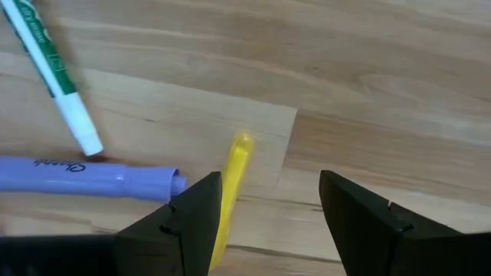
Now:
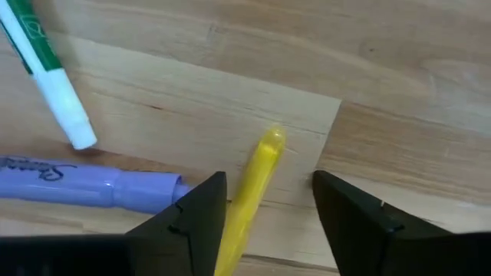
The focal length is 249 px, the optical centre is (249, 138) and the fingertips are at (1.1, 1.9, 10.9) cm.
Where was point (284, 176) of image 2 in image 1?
[256, 174]
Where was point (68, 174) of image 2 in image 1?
[83, 173]
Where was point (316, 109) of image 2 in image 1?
[277, 117]
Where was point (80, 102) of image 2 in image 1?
[90, 117]
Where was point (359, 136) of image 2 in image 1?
[316, 138]
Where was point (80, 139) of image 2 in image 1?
[90, 148]
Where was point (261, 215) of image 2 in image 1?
[240, 208]
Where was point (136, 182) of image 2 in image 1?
[140, 176]
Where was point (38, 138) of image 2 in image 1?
[57, 147]
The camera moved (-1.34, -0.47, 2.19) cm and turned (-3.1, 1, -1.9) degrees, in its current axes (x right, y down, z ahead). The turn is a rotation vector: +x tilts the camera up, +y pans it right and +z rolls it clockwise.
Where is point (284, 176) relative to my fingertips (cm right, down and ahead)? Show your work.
In image 1: (256, 174)
Lens distortion: small
Without the rotation = (256, 174) rotated by (3.1, -1, 1.9) degrees = (251, 160)
Parallax in x = 251 - 284 = -33 px
Pixels from centre = 251 - 249 = 2 px
Depth = (focal length × move right - pixels from centre × move ahead) / parallax = (249 × (-1.34) - 2 × 2.19) / (-33) = (-333.66 - 4.38) / (-33) = -338.04 / (-33) = 10.2 cm
Right of the camera = (x - centre x) × depth / focal length = (284 - 249) × 10.2 / 249 = 1.4 cm
Down from the camera = (y - centre y) × depth / focal length = (176 - 138) × 10.2 / 249 = 1.6 cm
Offset = (right, down, depth) - fingertips = (1.4, 1.6, 10.2) - (1.1, 1.9, 10.9) = (0.3, -0.3, -0.7) cm
Between the fingers? yes
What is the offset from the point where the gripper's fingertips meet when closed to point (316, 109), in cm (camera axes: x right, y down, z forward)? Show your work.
In image 1: (277, 117)
Lens distortion: small
Without the rotation = (277, 117) rotated by (3.1, -1, 1.9) degrees = (274, 104)
Parallax in x = 274 - 316 = -42 px
Pixels from centre = 274 - 249 = 25 px
Depth = (focal length × move right - pixels from centre × move ahead) / parallax = (249 × (-1.34) - 25 × 2.19) / (-42) = (-333.66 - 54.75) / (-42) = -388.41 / (-42) = 9.2 cm
Right of the camera = (x - centre x) × depth / focal length = (316 - 249) × 9.2 / 249 = 2.5 cm
Down from the camera = (y - centre y) × depth / focal length = (109 - 138) × 9.2 / 249 = -1.1 cm
Offset = (right, down, depth) - fingertips = (2.5, -1.1, 9.2) - (1.1, 1.9, 10.9) = (1.4, -3.0, -1.7) cm
Between the fingers? no
